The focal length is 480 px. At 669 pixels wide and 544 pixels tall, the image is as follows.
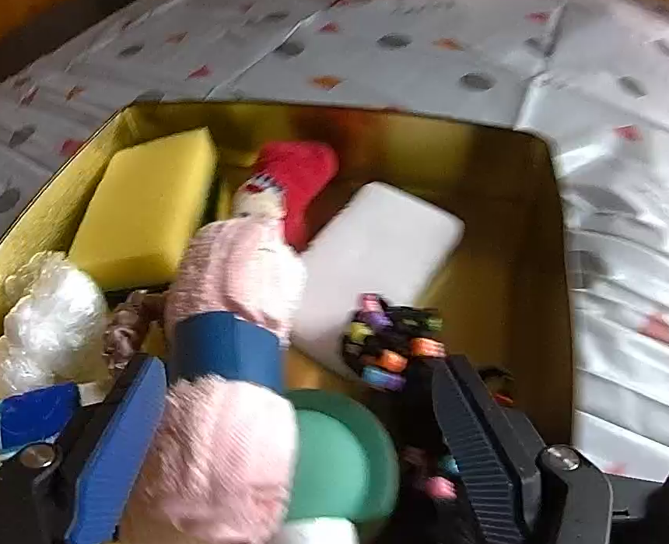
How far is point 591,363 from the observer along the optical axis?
208mm

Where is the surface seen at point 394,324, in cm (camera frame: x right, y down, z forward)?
(2.3, 2.0, 17.9)

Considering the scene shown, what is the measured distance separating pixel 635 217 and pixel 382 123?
176mm

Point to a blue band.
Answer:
(232,348)

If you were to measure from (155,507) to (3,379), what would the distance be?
11.8cm

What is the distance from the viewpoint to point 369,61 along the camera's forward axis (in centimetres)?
39.0

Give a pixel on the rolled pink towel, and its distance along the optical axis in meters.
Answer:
(224, 391), 0.143 meters

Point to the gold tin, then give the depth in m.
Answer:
[535,173], 0.243 m

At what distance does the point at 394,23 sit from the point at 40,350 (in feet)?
1.40

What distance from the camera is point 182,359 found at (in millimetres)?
159

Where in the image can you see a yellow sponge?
[146,208]

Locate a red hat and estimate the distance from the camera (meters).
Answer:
[294,177], 0.243 meters

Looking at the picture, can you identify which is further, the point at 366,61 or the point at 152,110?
the point at 366,61

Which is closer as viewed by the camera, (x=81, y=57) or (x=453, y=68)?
(x=453, y=68)

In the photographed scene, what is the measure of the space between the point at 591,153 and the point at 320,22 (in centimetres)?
30.3

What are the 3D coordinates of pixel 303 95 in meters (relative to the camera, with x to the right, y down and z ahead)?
(-0.023, -0.140, 0.363)

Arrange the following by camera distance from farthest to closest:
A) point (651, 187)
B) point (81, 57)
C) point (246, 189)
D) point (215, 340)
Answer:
point (81, 57) > point (651, 187) > point (246, 189) > point (215, 340)

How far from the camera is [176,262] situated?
8.74 inches

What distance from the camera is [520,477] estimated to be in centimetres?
7.2

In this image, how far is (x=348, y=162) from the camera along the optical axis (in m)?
0.28

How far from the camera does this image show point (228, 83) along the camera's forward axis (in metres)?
0.39

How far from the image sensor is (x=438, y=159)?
263 mm

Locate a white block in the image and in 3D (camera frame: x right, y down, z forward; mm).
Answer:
(380,243), at (22, -14, 229)
